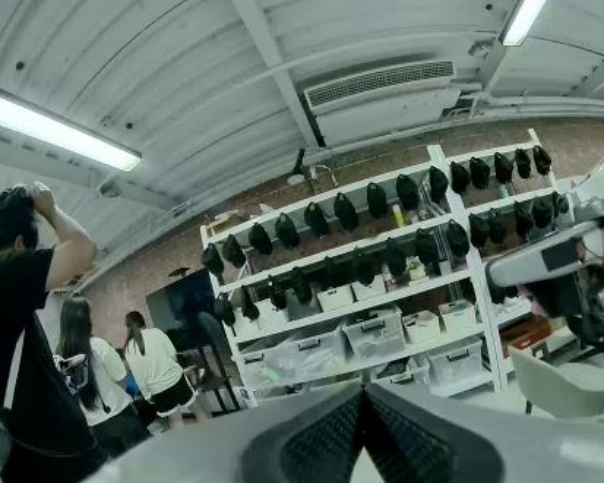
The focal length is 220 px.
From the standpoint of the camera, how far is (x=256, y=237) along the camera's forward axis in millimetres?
1637

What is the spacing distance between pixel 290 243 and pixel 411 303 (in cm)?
122.8

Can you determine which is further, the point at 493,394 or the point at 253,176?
the point at 253,176

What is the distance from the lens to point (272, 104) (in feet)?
6.293

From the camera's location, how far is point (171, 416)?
158.6 cm

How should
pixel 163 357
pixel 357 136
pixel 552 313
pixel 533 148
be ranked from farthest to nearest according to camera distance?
pixel 357 136, pixel 163 357, pixel 533 148, pixel 552 313

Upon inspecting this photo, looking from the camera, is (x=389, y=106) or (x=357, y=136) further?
(x=357, y=136)

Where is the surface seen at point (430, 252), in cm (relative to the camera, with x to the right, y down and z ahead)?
(81.6, 5.7, 125.0)

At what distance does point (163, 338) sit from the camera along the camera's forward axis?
182.6 centimetres

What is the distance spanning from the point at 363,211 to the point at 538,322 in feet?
6.368

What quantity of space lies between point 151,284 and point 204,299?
1419 millimetres

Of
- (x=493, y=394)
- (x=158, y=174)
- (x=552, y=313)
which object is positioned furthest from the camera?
(x=158, y=174)

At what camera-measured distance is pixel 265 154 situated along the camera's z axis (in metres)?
2.601

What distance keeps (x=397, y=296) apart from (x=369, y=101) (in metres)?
1.605

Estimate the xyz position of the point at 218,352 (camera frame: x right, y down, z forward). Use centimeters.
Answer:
(-92.5, 113.3, 217.4)

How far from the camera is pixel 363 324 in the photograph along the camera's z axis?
4.475 feet

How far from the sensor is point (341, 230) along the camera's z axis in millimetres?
2126

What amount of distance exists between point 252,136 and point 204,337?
2101 millimetres

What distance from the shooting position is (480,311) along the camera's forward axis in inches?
45.21

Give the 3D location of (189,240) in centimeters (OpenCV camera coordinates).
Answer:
(-144.1, -3.0, 280.2)

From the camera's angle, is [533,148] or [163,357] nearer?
[533,148]

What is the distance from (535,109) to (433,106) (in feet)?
4.175

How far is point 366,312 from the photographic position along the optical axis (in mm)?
1678
